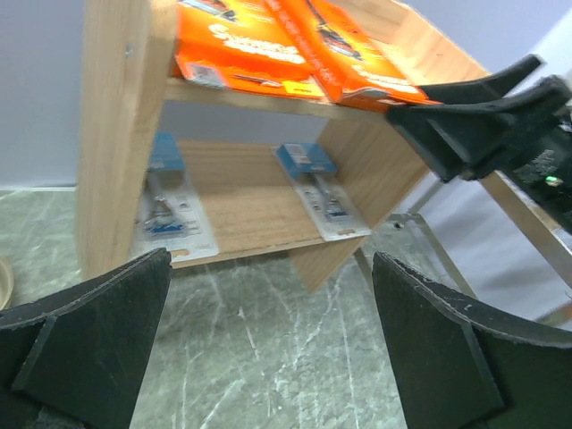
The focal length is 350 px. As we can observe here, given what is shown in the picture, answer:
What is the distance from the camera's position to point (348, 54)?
0.314 meters

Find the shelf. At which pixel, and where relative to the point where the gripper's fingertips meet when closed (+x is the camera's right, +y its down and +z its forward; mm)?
(112, 134), offset (-129, -82, 122)

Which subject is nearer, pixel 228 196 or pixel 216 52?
pixel 216 52

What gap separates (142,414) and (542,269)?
85.9 centimetres

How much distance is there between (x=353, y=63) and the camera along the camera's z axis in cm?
30.4

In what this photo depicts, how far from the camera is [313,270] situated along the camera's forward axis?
2.279ft

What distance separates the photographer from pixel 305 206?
531 mm

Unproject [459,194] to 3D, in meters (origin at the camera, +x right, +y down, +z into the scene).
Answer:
(0.476, -0.061, 0.946)

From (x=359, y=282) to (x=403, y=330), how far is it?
705 mm

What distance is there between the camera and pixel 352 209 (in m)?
0.578

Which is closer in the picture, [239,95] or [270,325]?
[239,95]

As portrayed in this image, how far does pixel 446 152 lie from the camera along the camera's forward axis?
11.53 inches

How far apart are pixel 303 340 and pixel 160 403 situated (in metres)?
0.261

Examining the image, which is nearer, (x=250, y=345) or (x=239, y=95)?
(x=239, y=95)

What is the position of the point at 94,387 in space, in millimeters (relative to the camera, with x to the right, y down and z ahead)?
(-50, 45, 91)

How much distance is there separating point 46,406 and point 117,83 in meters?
0.228

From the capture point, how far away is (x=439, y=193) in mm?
993

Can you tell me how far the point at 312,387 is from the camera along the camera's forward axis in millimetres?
582
